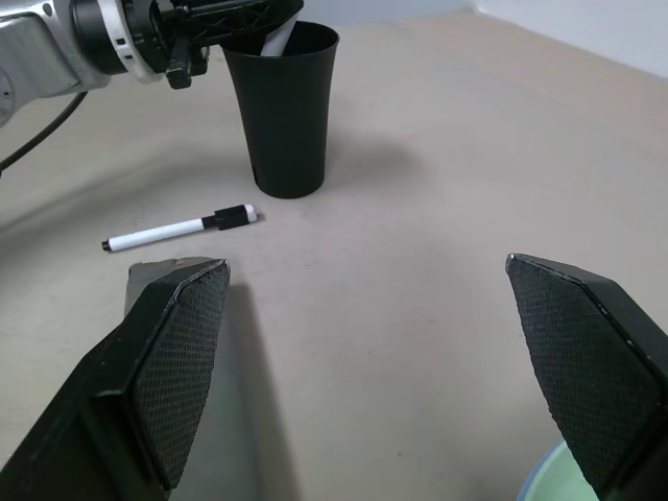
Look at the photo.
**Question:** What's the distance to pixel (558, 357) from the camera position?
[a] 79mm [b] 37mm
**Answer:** [a]

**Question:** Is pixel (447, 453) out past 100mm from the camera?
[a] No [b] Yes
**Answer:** [b]

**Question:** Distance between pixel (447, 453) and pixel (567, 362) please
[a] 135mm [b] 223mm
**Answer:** [a]

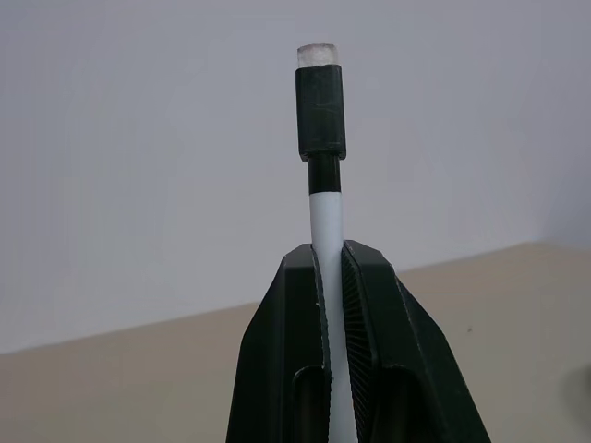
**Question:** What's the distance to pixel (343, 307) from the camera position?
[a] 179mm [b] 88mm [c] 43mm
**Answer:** [b]

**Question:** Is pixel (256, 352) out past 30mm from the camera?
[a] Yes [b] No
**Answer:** [a]

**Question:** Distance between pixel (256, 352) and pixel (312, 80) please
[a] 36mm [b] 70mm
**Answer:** [b]

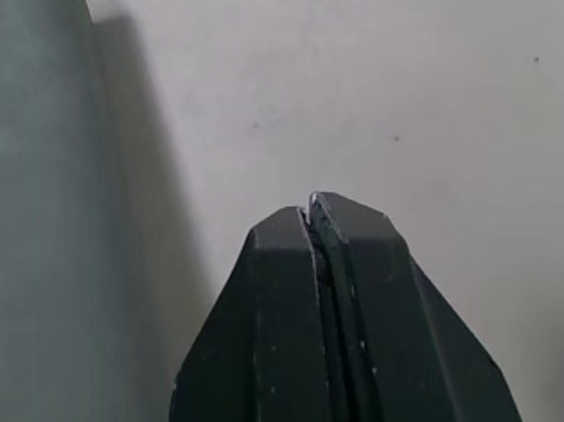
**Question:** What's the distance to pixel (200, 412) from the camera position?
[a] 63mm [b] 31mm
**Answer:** [a]

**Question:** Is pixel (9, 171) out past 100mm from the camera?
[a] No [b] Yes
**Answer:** [b]

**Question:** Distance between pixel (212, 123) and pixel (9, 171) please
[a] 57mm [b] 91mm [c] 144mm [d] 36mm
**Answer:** [a]

